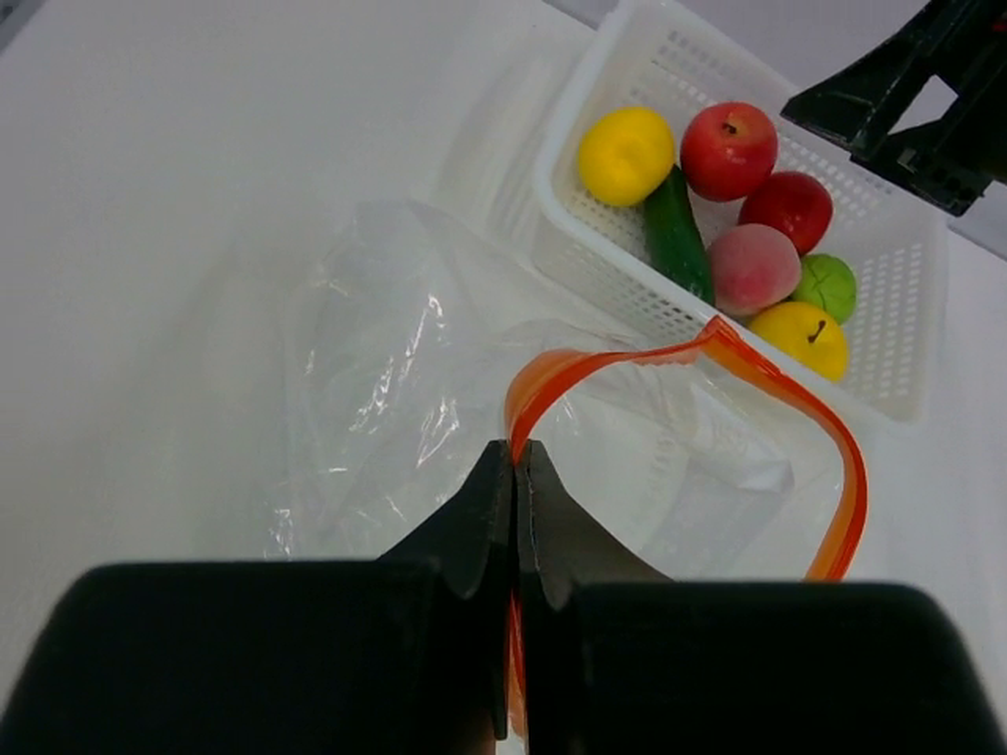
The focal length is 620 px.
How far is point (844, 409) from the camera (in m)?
0.424
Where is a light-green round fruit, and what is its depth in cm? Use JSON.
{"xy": [826, 287], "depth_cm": 50.8}
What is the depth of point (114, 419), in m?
0.347
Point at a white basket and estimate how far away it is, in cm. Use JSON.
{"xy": [655, 55], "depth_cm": 51.9}
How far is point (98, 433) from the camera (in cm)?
34.2
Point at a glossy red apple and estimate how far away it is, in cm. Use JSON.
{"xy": [729, 142], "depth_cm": 49.2}
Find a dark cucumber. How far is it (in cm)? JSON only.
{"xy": [677, 250], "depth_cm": 48.7}
